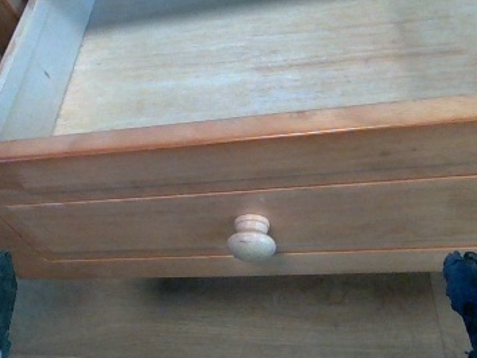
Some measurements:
- viewer distance to the drawer seen at column 289, row 51: 0.399 m
- fingertip-to-drawer seen at column 289, row 51 lateral offset: right by 0.071 m
